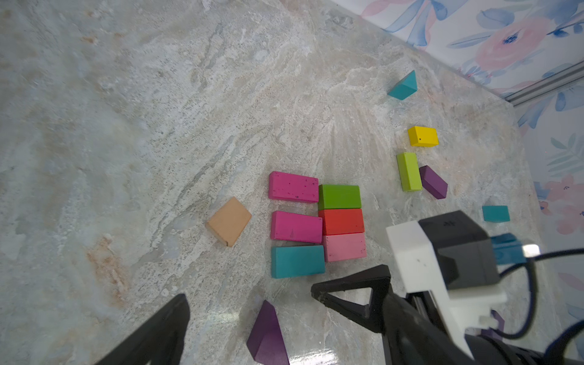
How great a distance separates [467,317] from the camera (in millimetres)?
117

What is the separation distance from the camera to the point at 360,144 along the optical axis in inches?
12.53

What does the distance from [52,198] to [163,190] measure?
7.7 cm

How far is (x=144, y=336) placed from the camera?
0.07m

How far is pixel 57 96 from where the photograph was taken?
179 millimetres

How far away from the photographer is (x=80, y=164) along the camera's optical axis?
0.579ft

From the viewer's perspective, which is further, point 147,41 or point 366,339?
point 366,339

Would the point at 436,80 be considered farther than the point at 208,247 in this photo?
Yes

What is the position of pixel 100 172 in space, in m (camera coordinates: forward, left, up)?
(0.181, 0.166, 0.011)

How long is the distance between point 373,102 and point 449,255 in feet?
1.00

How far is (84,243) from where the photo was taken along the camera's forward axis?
0.17 metres

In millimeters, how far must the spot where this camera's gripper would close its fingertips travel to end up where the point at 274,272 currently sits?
126

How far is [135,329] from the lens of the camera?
0.17 meters

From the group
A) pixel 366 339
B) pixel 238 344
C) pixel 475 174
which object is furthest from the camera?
pixel 475 174

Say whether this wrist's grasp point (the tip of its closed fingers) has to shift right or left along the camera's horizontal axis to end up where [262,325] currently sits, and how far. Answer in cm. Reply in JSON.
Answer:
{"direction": "left", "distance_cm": 2.3}

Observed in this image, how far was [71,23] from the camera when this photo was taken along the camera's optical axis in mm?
194

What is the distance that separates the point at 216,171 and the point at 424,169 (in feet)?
1.12

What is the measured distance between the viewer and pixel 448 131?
1.416 ft

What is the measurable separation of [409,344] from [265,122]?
0.23m

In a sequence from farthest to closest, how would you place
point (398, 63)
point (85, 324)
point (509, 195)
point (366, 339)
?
point (509, 195) > point (398, 63) > point (366, 339) > point (85, 324)

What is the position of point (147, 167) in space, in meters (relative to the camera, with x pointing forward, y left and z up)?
(0.196, 0.135, 0.017)

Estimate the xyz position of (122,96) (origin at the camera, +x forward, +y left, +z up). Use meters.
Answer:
(0.199, 0.161, 0.081)

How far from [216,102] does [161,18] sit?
4.16 inches

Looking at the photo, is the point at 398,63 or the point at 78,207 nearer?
the point at 78,207

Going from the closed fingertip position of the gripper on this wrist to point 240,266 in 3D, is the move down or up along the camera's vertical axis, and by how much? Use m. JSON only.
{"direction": "down", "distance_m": 0.028}

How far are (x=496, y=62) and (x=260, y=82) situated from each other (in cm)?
64.1

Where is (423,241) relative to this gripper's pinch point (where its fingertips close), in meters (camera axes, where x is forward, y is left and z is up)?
(0.018, -0.076, 0.022)
